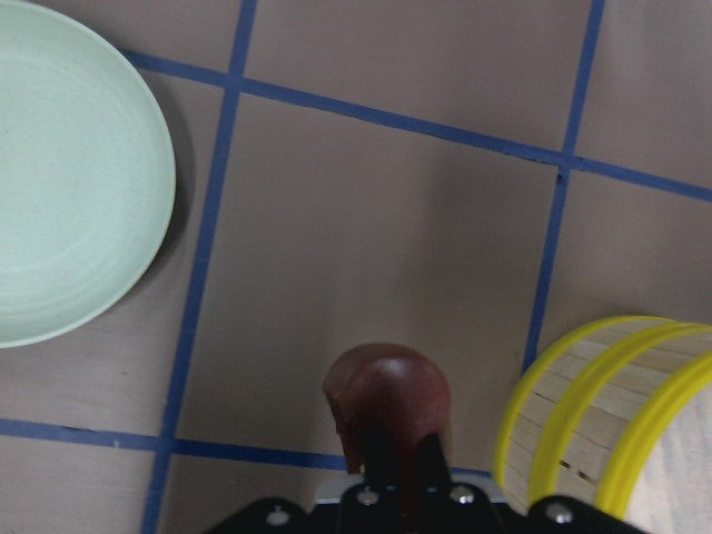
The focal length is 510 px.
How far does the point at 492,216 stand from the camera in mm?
373

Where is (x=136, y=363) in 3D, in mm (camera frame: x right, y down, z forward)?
(-143, 62, 328)

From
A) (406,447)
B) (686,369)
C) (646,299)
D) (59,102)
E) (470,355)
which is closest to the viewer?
(406,447)

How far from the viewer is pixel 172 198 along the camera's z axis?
306mm

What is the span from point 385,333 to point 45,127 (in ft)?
0.826

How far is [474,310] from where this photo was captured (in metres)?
0.371

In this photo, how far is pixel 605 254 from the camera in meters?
0.391

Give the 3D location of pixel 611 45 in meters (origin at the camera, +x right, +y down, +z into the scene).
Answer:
(0.189, -0.167, 0.388)

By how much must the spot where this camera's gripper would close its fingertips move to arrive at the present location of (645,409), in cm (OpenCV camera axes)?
(13.8, 1.7, 10.9)

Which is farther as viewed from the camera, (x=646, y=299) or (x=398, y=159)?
(x=646, y=299)

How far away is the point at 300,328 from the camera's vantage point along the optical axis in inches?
13.68

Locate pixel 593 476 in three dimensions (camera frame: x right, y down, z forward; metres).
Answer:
(0.123, 0.112, 0.272)

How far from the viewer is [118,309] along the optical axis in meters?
0.326

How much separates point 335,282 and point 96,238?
153 mm

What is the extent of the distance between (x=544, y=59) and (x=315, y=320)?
0.253 meters

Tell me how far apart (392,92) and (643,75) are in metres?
0.200

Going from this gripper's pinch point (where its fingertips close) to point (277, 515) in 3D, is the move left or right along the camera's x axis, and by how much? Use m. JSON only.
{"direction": "left", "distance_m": 0.029}

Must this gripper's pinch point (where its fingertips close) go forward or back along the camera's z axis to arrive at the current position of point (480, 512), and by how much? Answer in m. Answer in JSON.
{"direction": "back", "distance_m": 0.052}

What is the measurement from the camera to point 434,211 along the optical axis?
1.195ft

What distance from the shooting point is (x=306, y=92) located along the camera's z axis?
346 mm

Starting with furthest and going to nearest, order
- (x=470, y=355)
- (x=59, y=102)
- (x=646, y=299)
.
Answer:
(x=646, y=299), (x=470, y=355), (x=59, y=102)

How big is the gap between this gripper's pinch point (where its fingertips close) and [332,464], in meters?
0.209

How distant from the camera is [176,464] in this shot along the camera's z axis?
33.3 cm

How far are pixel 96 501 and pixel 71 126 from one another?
0.235 metres

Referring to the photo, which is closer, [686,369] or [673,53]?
[686,369]

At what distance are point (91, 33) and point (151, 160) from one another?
0.255 ft
